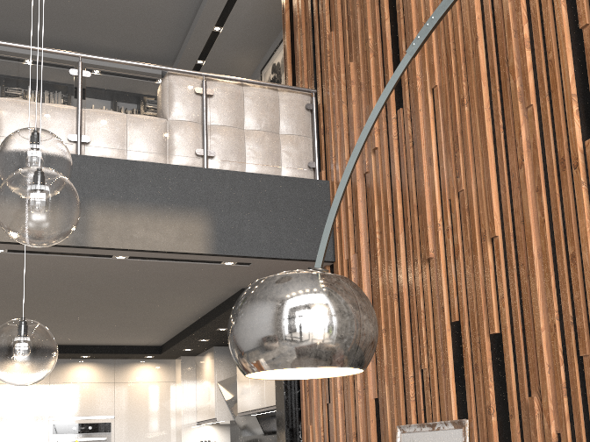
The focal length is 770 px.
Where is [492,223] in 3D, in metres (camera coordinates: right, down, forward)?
(0.94, 0.01, 3.66)

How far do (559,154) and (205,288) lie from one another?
349 centimetres

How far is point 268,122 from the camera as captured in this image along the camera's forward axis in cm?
566

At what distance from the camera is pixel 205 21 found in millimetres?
8256

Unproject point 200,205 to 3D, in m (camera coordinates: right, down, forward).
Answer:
(-0.63, -0.10, 5.20)

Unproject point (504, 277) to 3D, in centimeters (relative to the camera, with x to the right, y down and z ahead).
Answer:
(99, 27, 358)

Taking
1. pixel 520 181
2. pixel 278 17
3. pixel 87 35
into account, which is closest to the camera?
pixel 520 181

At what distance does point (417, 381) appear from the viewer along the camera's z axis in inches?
166

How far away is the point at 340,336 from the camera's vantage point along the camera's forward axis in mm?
1479

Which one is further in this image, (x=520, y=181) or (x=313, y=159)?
(x=313, y=159)

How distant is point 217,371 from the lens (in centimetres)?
854

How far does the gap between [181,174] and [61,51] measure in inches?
43.5

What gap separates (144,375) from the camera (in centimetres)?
939

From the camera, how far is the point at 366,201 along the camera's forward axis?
5.06 metres

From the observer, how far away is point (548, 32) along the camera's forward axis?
3.43 meters

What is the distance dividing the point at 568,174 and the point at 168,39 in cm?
656

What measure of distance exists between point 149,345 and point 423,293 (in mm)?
5481

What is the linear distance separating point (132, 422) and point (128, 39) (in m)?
4.44

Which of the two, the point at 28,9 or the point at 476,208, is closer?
the point at 476,208

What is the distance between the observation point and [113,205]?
4985mm

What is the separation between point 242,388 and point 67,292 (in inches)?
86.1

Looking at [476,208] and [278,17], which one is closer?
[476,208]

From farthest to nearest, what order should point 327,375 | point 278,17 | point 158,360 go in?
1. point 158,360
2. point 278,17
3. point 327,375
